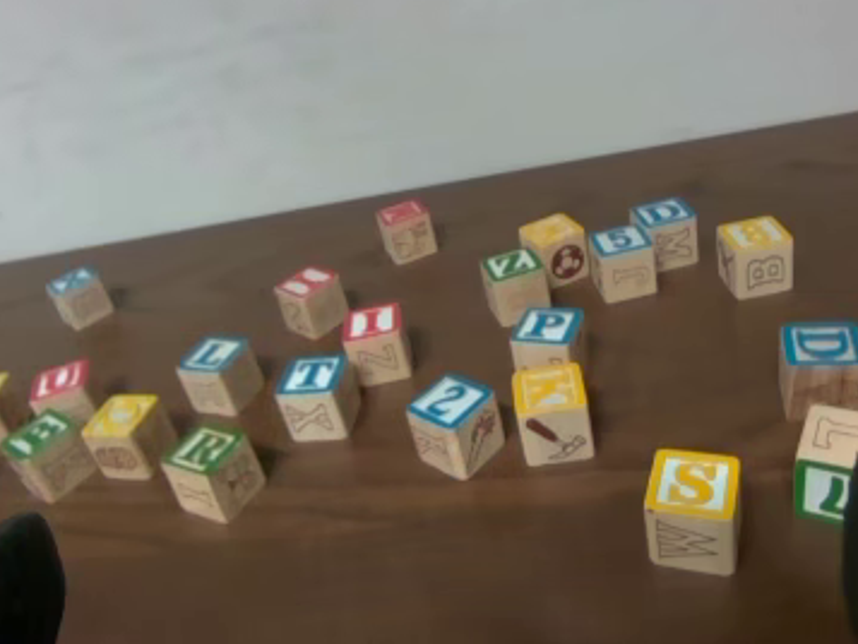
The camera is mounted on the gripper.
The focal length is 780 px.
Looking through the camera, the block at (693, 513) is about 266 mm away.
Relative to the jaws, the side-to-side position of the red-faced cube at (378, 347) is 35 mm to the left.
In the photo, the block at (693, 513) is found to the right of the gripper.
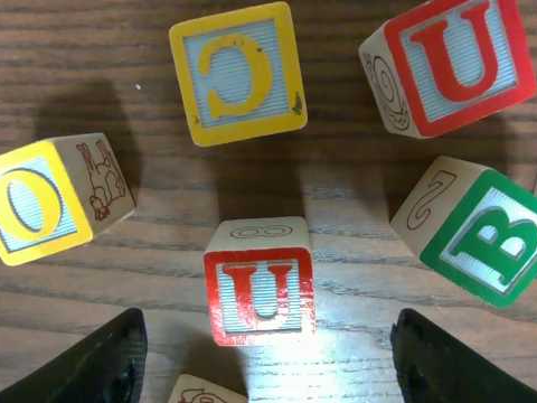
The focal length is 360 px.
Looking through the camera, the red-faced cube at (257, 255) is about 99 mm away.
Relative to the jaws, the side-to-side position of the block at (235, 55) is 7 mm to the left.
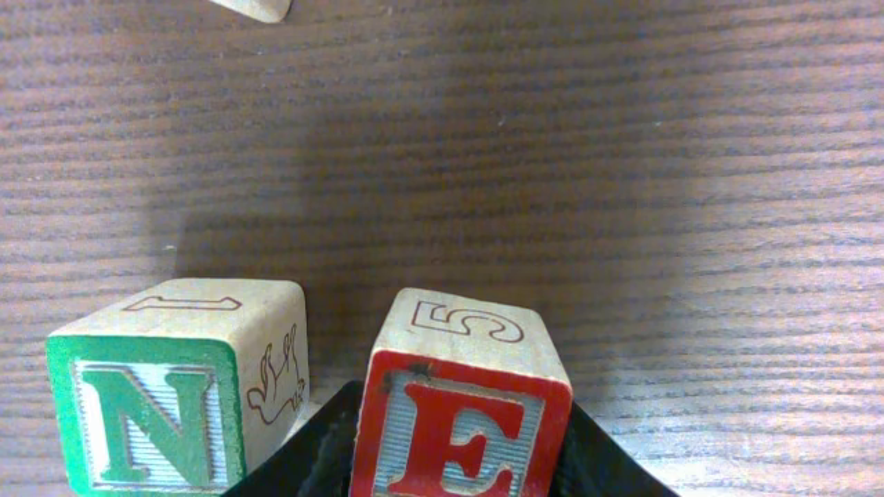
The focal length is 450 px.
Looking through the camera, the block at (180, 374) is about 66 mm away.
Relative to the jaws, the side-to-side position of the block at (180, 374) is 38 mm to the left.
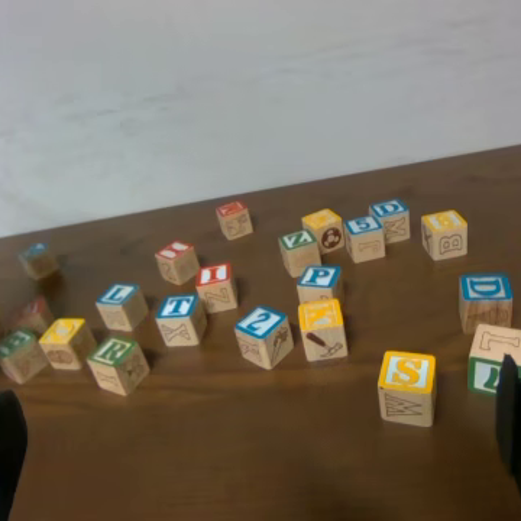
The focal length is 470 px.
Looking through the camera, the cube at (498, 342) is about 278 mm away.
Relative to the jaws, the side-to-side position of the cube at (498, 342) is 144 mm to the right.
